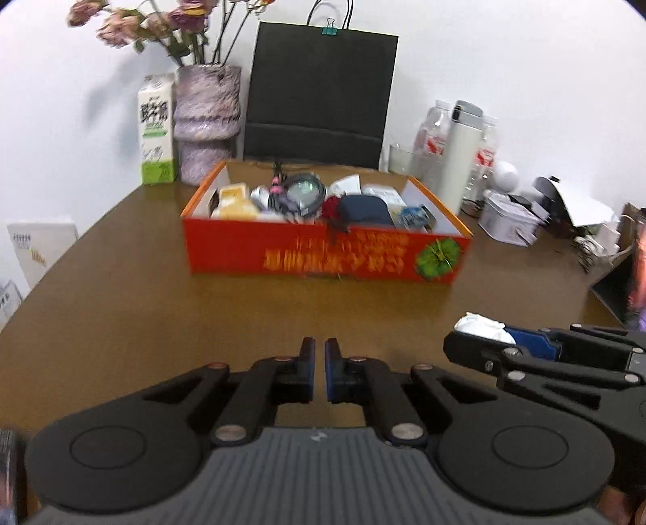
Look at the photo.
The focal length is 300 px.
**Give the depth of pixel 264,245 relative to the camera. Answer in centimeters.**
about 30.1 cm

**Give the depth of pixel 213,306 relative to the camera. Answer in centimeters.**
about 28.1 cm

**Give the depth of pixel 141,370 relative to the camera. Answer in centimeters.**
about 20.6 cm

